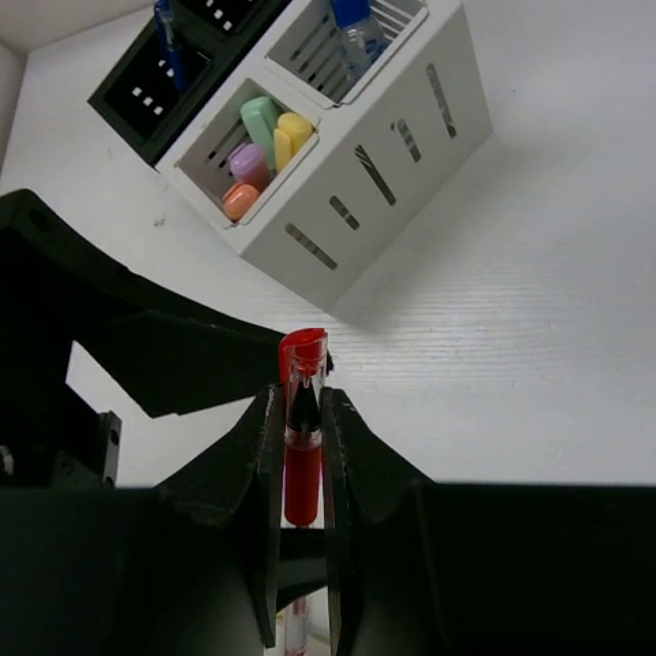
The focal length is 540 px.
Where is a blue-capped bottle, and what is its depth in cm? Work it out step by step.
Location: (364, 41)
Endpoints: (340, 42), (380, 29)
Size in pixels = √((380 − 340)² + (42 − 29)²) = 42 px
Physical size ≈ 2.7 cm
Distance from the camera = focal length × physical size / size in pixels = 540 × 2.7 / 42 = 34.7 cm
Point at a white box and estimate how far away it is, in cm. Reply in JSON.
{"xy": [397, 133], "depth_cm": 33.3}
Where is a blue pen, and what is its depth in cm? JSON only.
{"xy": [166, 40], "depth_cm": 39.1}
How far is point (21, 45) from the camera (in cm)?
71.5
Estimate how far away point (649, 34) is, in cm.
36.6
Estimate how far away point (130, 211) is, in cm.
55.7
